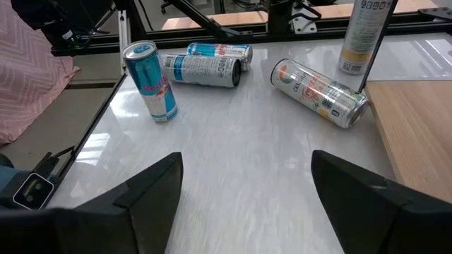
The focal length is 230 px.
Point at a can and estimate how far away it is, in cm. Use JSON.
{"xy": [337, 103], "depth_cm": 33.4}
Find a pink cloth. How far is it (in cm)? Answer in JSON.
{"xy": [37, 73], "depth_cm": 185.2}
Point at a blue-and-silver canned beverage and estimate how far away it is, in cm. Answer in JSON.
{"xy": [239, 51], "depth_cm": 44.9}
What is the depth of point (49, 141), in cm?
160.2
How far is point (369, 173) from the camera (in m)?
0.079
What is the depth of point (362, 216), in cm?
7.2
